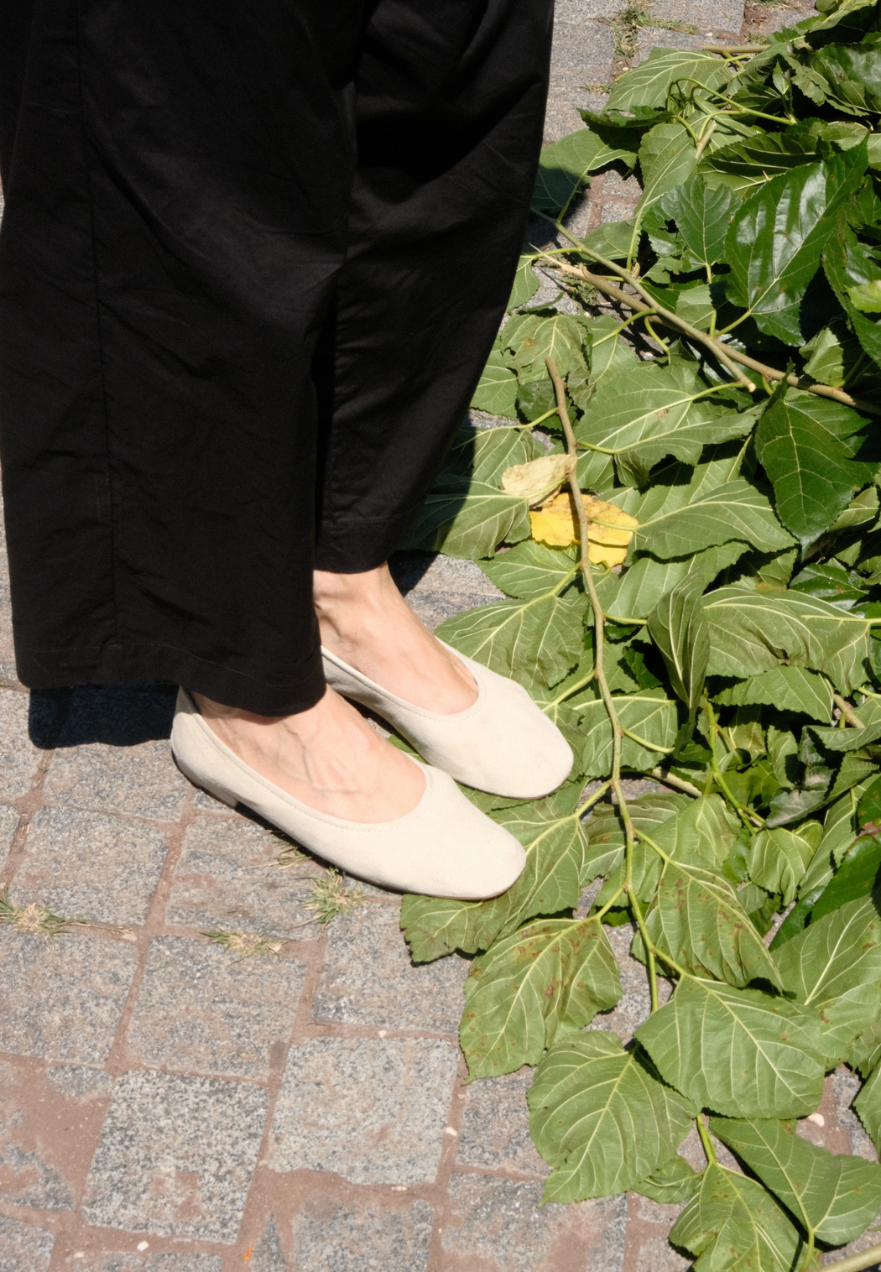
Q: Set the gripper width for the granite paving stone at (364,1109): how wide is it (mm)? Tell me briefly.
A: Roughly 111 millimeters.
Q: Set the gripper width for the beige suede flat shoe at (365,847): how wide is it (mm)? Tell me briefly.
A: Roughly 83 millimeters.
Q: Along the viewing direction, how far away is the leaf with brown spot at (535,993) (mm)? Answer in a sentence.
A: The camera is 1099 millimeters from the leaf with brown spot at (535,993).
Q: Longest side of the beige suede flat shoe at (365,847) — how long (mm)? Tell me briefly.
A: Maybe 240 millimeters.
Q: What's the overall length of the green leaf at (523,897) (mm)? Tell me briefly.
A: Roughly 142 millimeters.
